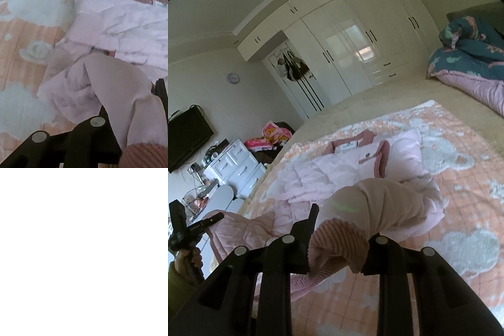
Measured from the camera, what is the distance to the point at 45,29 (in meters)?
0.413

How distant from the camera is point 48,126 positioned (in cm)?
29.1

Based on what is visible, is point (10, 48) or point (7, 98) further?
point (10, 48)

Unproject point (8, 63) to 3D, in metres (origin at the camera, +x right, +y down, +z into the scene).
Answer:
(-0.145, -0.029, 0.340)

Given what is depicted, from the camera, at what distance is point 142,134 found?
6.6 centimetres

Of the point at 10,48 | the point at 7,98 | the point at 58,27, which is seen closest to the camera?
the point at 7,98

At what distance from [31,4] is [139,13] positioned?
27.5 cm

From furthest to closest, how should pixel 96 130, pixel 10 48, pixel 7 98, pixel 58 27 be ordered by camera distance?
pixel 58 27 > pixel 10 48 > pixel 7 98 > pixel 96 130

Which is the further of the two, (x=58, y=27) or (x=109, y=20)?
(x=58, y=27)

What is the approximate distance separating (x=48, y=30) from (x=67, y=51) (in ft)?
0.314

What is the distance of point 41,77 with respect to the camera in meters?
0.342

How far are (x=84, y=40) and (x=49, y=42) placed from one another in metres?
0.084

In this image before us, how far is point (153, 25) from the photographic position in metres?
0.375

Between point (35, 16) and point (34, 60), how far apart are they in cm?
13.6

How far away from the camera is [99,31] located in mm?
355

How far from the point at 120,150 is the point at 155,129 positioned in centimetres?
1.6

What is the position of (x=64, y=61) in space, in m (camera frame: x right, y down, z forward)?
(-0.035, -0.038, 0.339)

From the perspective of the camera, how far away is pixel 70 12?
0.468m

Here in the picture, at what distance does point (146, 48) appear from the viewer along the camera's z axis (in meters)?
0.347

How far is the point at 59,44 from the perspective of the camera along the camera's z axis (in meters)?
0.369

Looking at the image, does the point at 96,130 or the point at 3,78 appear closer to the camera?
the point at 96,130

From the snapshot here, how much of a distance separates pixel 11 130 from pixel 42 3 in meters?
0.330

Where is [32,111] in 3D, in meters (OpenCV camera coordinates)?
(-0.084, 0.046, 0.301)
